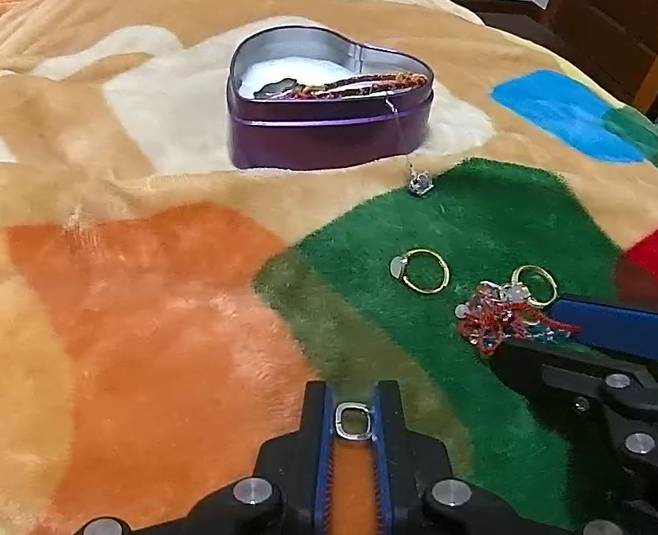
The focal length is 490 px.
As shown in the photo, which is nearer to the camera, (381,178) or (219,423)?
(219,423)

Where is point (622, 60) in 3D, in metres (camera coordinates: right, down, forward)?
(1.162, -0.837, 1.580)

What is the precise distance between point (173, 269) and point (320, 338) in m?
0.06

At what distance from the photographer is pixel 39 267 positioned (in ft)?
0.43

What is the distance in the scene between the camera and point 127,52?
25.6 centimetres

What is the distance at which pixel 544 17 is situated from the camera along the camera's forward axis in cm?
189.3

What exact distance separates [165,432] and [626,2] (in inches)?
83.16

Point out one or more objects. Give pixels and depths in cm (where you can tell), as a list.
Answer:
- small silver ring [352, 420]
- blanket [100, 335]: 11.3 cm
- purple heart-shaped tin [329, 104]: 19.1 cm

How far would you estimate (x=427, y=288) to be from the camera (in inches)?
6.79

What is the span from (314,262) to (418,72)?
119 millimetres

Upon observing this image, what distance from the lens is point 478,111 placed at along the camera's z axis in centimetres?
25.9

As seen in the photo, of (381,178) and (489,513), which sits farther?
(381,178)

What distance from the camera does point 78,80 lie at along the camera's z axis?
23.9cm

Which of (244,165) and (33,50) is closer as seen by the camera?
(244,165)

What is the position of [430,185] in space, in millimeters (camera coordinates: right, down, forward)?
(42, -35, 201)

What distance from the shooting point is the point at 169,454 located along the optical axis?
0.324 feet

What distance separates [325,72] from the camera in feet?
0.81

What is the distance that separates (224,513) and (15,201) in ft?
0.43
